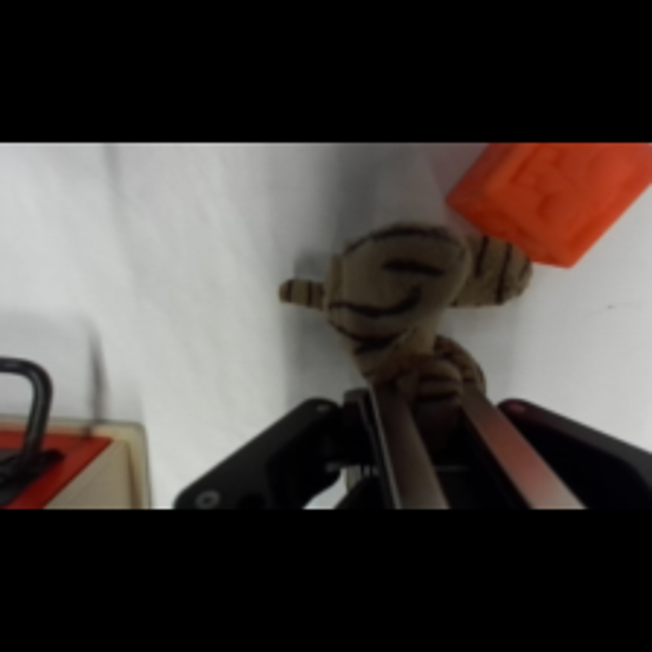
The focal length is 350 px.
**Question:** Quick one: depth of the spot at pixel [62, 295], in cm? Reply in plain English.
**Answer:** The estimated depth of the spot at pixel [62, 295] from the camera is 20.7 centimetres.

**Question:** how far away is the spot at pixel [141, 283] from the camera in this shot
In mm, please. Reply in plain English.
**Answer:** From the lens, the spot at pixel [141, 283] is about 204 millimetres away.

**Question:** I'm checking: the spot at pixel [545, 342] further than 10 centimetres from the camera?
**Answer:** Yes.

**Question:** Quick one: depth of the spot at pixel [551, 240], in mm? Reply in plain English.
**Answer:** The spot at pixel [551, 240] lies at roughly 151 millimetres from the camera.

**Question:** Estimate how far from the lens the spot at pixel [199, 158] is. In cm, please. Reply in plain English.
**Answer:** The range from the camera to the spot at pixel [199, 158] is 18.6 centimetres.

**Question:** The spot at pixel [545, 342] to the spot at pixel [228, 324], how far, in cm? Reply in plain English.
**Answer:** Going straight from the spot at pixel [545, 342] to the spot at pixel [228, 324] covers 18.9 centimetres.

